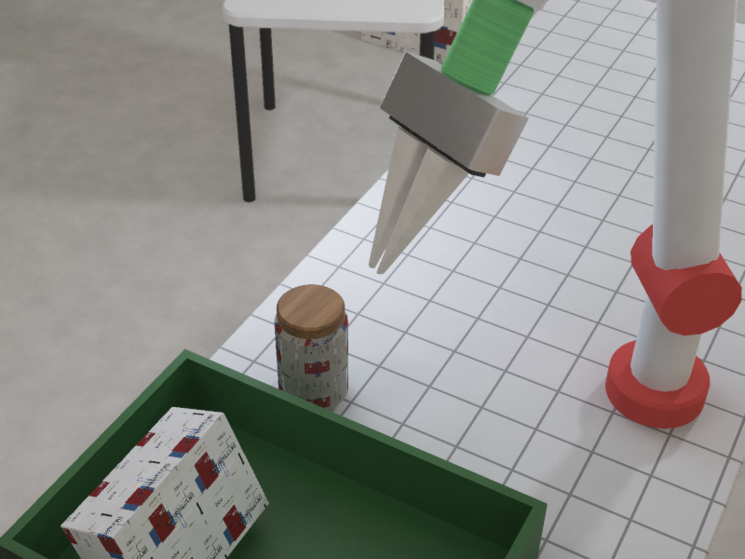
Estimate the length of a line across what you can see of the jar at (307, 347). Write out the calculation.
True size: about 7.0 cm
Opposite edges: (276, 347), (347, 347)
Apparent size = 347 - 276 = 71 px
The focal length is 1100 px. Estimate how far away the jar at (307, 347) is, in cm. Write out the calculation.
Depth = focal length * true size / apparent size = 1100 * 7.0 / 71 = 108.5 cm
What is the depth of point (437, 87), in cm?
90.4
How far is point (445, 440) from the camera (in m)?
1.09
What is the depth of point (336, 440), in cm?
102.1
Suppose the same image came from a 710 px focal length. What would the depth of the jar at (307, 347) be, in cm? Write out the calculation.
Depth = focal length * true size / apparent size = 710 * 7.0 / 71 = 70.0 cm
